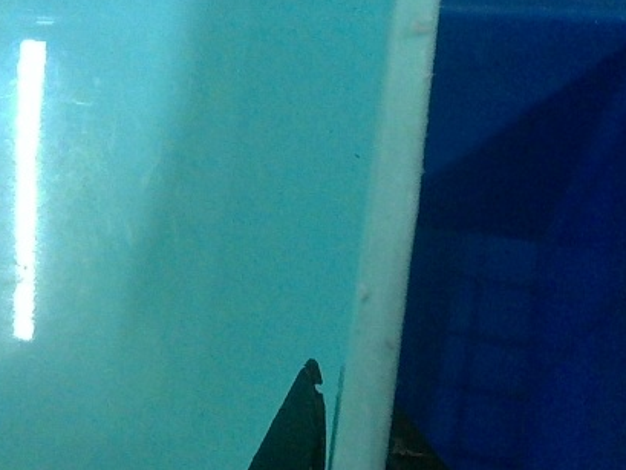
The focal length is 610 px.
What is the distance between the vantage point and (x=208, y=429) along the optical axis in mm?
146

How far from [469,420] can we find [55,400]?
25.8 cm

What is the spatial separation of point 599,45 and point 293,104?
12.5cm

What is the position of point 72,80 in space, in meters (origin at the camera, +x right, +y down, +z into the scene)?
(-0.066, -0.043, 0.166)

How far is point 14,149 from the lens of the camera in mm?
166

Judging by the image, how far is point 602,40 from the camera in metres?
0.217

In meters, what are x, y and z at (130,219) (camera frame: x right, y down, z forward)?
(-0.048, -0.004, 0.158)

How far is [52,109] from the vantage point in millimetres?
166

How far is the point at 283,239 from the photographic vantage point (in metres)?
0.151

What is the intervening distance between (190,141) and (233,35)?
30 millimetres

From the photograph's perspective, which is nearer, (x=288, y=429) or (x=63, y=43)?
(x=288, y=429)

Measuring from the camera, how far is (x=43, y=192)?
0.163 m

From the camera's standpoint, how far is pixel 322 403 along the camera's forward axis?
86 millimetres

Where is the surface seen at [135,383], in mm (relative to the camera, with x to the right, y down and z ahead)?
(-45, 37, 151)

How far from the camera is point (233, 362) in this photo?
14.8 cm

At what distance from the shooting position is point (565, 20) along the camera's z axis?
21.4 centimetres

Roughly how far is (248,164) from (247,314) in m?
0.038

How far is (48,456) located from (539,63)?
0.209 metres

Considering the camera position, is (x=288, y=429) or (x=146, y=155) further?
(x=146, y=155)
